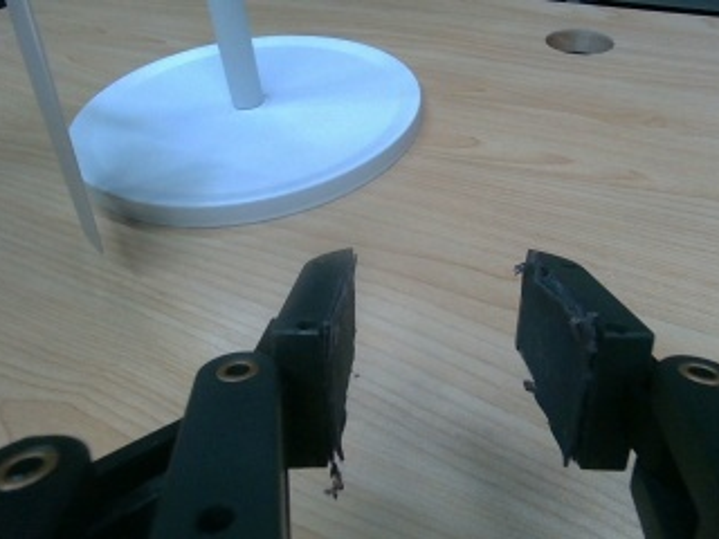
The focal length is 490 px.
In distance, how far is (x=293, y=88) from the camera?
1.034ft

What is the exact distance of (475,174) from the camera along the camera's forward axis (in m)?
0.250

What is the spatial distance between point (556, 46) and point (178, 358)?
341mm

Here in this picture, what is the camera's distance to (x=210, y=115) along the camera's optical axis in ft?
0.985

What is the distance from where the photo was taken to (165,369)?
182 millimetres

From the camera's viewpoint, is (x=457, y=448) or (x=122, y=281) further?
(x=122, y=281)

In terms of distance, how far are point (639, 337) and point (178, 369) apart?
158 mm

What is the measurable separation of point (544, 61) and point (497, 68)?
0.116 ft

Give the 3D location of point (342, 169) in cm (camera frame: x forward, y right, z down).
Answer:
(24.4, -0.8, -5.0)

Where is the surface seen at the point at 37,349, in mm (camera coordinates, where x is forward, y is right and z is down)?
(195, -124, 31)

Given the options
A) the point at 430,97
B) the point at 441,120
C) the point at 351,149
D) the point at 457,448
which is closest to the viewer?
the point at 457,448

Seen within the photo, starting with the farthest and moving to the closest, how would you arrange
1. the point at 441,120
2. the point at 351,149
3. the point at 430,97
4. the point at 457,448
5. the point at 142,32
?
the point at 142,32 → the point at 430,97 → the point at 441,120 → the point at 351,149 → the point at 457,448

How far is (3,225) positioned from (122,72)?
179mm

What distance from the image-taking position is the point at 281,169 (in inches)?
9.87

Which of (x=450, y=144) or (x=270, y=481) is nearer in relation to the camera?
(x=270, y=481)

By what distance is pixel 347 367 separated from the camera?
0.292ft

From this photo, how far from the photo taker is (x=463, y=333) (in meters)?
0.181

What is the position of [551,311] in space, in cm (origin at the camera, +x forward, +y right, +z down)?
(8.4, 3.4, 0.7)

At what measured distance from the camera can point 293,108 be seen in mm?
296

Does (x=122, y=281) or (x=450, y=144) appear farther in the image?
(x=450, y=144)

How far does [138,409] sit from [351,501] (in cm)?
8.2

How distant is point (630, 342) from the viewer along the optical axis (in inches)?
2.69

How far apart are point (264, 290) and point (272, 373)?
13.7cm
